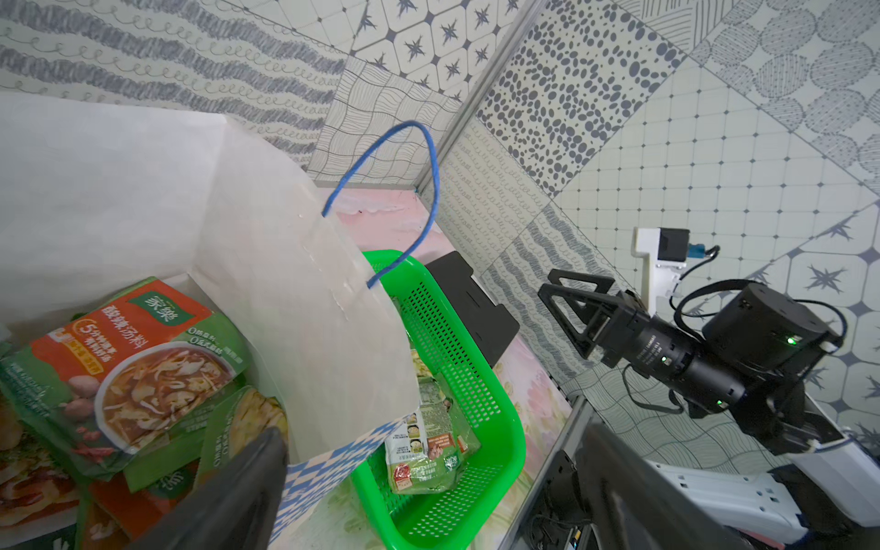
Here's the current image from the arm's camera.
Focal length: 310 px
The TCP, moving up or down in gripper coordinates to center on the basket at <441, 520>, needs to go 32.4 cm down.
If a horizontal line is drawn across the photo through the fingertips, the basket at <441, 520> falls below it.
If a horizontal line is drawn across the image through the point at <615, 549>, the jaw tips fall above it.
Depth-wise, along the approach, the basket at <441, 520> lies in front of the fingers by 13.6 cm.
